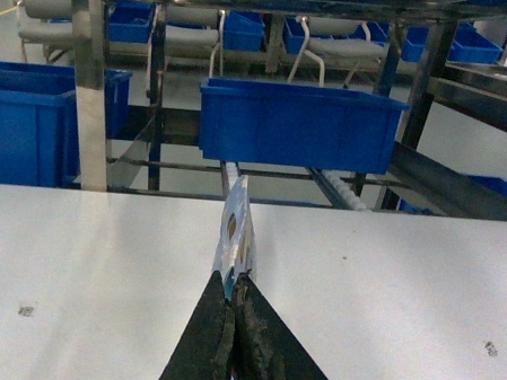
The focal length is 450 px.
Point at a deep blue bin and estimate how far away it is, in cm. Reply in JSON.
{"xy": [255, 121], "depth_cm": 104.1}
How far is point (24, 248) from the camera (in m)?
0.541
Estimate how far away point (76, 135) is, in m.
0.775
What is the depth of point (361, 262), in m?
0.554
